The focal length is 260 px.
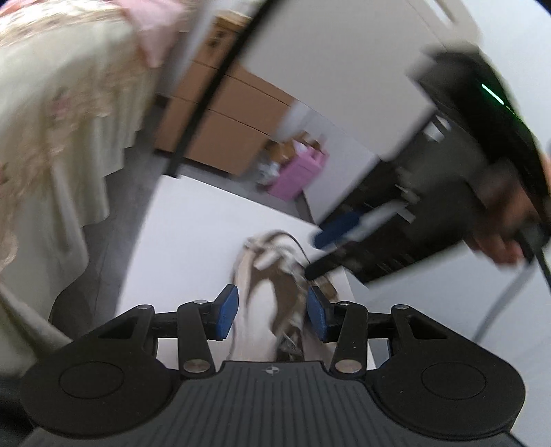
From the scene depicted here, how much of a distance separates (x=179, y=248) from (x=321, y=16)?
13.37 inches

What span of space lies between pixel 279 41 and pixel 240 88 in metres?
0.58

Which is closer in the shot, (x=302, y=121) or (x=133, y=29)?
(x=133, y=29)

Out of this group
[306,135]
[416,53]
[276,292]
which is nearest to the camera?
[276,292]

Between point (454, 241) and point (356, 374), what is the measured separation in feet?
0.28

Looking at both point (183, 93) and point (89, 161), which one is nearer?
point (89, 161)

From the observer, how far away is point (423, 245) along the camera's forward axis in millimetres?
114

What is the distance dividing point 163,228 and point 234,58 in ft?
0.74

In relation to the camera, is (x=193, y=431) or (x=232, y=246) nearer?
(x=193, y=431)

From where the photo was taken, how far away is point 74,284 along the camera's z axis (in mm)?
506

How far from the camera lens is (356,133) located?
14.37 inches

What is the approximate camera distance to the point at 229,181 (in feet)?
3.60

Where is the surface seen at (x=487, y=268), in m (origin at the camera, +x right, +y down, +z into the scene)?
(0.534, 0.095, 0.469)

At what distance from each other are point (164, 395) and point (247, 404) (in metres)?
0.02

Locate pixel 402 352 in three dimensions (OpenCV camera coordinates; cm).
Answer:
(3.7, 3.5, 6.1)

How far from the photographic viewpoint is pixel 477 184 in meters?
0.10

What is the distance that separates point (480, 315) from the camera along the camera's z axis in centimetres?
45.3

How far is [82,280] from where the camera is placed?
20.73 inches

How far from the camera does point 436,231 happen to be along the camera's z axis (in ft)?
0.35

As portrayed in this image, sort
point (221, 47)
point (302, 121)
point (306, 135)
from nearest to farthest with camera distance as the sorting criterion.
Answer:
point (221, 47) → point (306, 135) → point (302, 121)

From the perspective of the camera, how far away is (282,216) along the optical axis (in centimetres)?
44.9

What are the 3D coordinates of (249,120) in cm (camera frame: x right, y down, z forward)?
(-8.2, -39.5, 87.3)

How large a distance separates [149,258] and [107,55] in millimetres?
327
